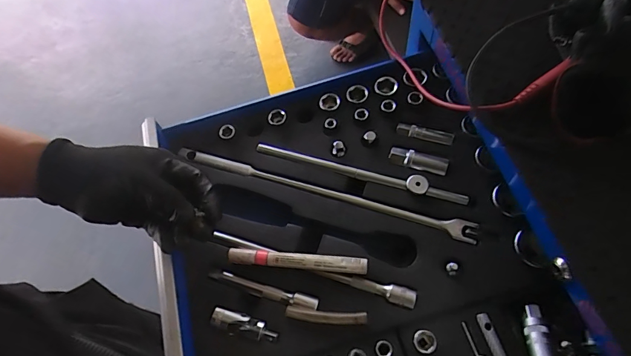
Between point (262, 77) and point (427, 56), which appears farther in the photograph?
point (262, 77)

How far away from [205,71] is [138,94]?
0.31 m

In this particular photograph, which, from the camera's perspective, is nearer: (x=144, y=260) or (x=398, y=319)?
(x=398, y=319)

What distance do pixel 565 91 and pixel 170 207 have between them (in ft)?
1.14

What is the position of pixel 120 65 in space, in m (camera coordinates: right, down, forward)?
(-0.862, -0.496, 1.750)

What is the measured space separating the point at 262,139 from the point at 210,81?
1281 mm

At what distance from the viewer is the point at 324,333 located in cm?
37.9

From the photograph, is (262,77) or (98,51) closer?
(262,77)

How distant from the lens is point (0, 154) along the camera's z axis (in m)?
0.34

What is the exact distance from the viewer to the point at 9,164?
34.0cm

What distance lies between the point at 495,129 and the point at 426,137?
4.10 inches

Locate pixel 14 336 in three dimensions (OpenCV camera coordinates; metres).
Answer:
(-0.278, 0.147, 0.366)

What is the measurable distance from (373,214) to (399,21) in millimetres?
851

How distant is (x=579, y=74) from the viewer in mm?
310

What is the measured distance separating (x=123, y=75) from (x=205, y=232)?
1.60m

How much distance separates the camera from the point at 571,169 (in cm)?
32.8

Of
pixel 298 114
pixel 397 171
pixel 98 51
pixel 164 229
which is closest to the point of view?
pixel 164 229

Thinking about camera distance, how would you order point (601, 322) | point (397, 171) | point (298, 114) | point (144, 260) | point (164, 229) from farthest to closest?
point (144, 260), point (298, 114), point (397, 171), point (164, 229), point (601, 322)

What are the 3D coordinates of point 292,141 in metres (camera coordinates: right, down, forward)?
(-0.027, -0.044, 0.475)

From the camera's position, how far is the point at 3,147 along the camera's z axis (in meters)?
0.34

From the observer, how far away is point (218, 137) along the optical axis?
0.48 meters

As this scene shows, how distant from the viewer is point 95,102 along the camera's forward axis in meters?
1.74

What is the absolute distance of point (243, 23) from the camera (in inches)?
65.67
